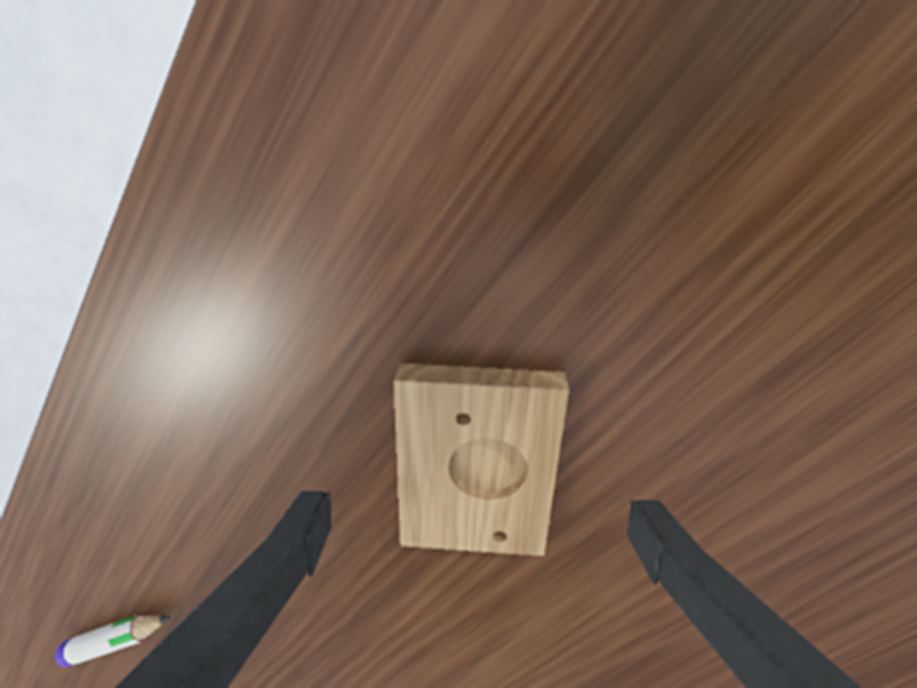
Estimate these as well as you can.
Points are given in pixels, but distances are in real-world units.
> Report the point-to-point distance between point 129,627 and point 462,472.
23.5 cm
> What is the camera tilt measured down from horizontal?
62 deg
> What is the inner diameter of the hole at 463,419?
0.7 cm
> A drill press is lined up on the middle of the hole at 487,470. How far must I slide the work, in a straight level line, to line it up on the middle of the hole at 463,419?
2.9 cm
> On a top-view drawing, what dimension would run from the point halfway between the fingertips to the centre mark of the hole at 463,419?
2.1 cm
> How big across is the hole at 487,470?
3.5 cm
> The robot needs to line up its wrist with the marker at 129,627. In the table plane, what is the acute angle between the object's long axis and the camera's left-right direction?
29 deg
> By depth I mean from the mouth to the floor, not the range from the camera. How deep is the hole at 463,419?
0.5 cm
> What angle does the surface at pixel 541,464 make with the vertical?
90 deg
